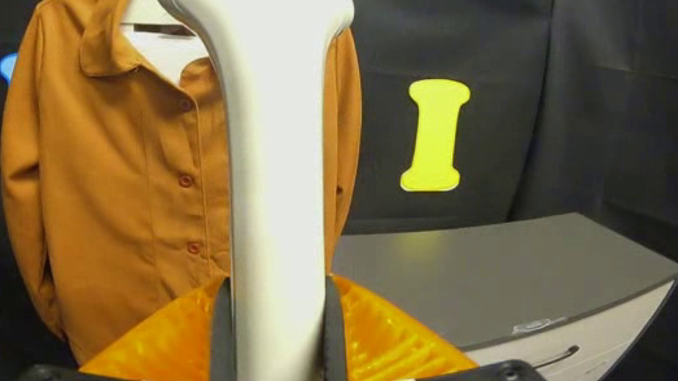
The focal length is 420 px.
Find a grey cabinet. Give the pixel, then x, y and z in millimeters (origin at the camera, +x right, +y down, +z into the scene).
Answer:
(506, 281), at (226, 152, 538)

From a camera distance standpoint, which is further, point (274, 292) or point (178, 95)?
point (178, 95)

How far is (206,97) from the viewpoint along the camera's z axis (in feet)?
1.418

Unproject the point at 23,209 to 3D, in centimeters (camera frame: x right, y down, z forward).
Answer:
(-35.9, 4.8, 39.9)

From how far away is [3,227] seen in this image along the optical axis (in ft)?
2.441

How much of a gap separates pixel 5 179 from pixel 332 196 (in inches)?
15.29

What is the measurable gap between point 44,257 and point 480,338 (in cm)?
51.5

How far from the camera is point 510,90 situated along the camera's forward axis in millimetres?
1032

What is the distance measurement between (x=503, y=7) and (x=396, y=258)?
2.590 ft

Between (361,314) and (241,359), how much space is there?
0.040 meters

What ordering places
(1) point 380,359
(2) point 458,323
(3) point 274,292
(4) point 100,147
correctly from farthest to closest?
(2) point 458,323, (4) point 100,147, (3) point 274,292, (1) point 380,359

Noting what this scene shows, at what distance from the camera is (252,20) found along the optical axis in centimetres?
12.3

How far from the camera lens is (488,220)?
3.874 ft

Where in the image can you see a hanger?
[162, 26]

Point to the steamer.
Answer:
(267, 132)

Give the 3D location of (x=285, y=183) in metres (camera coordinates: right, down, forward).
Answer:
(-0.016, -0.002, 0.125)

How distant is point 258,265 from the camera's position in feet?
0.405

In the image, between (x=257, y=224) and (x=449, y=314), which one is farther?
(x=449, y=314)

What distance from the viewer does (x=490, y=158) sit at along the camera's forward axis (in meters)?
1.094

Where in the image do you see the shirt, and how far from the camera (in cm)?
(110, 171), 42.7 cm

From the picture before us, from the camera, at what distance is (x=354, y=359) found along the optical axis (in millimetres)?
101
